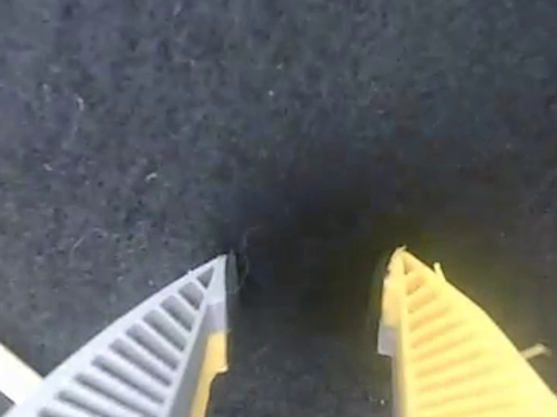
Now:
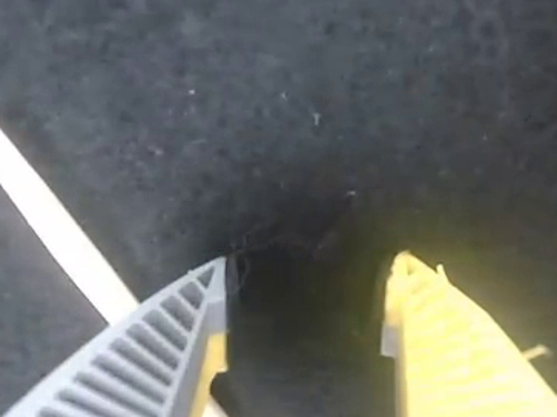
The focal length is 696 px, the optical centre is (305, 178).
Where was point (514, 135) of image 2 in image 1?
[303, 87]
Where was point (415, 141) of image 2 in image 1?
[202, 111]
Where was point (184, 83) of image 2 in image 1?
out of view
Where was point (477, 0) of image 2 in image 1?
out of view
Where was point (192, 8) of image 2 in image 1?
out of view
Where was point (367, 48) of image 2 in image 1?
[119, 23]
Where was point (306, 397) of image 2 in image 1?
hidden
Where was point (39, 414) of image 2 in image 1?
on the gripper
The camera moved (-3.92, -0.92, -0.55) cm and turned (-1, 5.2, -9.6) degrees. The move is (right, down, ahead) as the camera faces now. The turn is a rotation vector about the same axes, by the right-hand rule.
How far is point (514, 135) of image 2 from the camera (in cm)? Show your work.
Match in image 1: (303, 87)
Lens distortion: small
With the camera's turn undone = (303, 87) rotated by (1, -5.2, 9.6) degrees = (256, 70)
Parallax in x = 256 - 514 = -258 px
Pixels from centre = 256 - 305 = -49 px
Depth = (focal length × move right - pixels from centre × move ahead) / parallax = (696 × (-3.92) - (-49) × (-0.55)) / (-258) = (-2728.32 - 26.95) / (-258) = -2755.27 / (-258) = 10.7 cm
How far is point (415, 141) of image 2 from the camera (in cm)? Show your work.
Match in image 1: (202, 111)
Lens distortion: small
With the camera's turn undone = (202, 111) rotated by (1, -5.2, 9.6) degrees = (150, 76)
Parallax in x = 150 - 415 = -265 px
Pixels from centre = 150 - 305 = -155 px
Depth = (focal length × move right - pixels from centre × move ahead) / parallax = (696 × (-3.92) - (-155) × (-0.55)) / (-265) = (-2728.32 - 85.25) / (-265) = -2813.57 / (-265) = 10.6 cm
